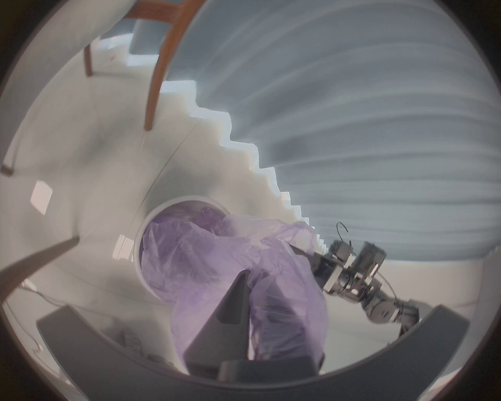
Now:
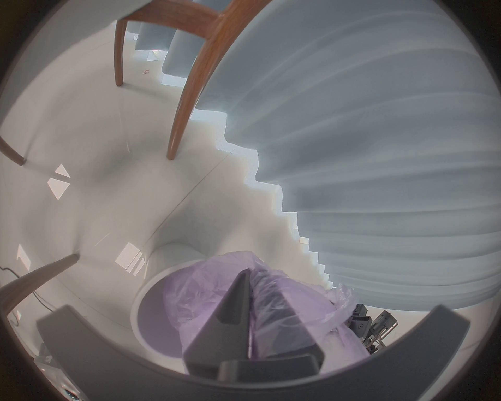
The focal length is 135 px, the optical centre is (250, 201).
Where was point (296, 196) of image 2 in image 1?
[270, 152]
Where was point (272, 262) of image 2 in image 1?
[257, 216]
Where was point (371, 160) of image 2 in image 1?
[329, 105]
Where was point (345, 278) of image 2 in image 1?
[330, 229]
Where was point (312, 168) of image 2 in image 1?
[279, 119]
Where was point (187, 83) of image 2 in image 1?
[159, 58]
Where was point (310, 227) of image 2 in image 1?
[288, 181]
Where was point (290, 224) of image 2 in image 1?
[269, 181]
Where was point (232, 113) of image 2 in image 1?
[200, 80]
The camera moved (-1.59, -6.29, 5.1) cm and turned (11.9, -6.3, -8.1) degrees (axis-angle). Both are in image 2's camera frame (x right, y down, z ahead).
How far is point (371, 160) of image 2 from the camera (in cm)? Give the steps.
Same point in image 1: (329, 105)
Lens distortion: too large to triangulate
Depth by eye ≈ 25.2 cm
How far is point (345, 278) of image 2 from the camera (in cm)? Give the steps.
Same point in image 1: (330, 229)
Lens distortion: too large to triangulate
Depth by eye ≈ 86.4 cm
